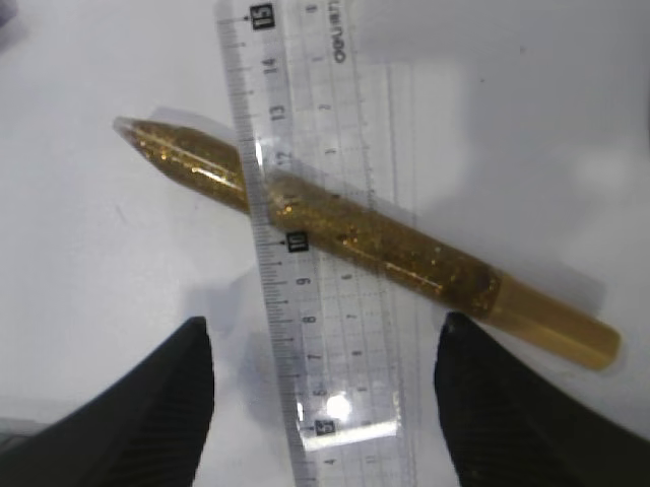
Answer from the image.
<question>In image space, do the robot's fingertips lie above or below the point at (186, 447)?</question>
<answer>above</answer>
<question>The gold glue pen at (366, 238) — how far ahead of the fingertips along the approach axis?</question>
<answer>~0.6cm</answer>
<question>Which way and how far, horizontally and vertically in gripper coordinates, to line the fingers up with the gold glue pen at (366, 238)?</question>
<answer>1.1cm right, 2.1cm up</answer>
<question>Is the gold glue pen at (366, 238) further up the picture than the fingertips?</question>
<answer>yes</answer>
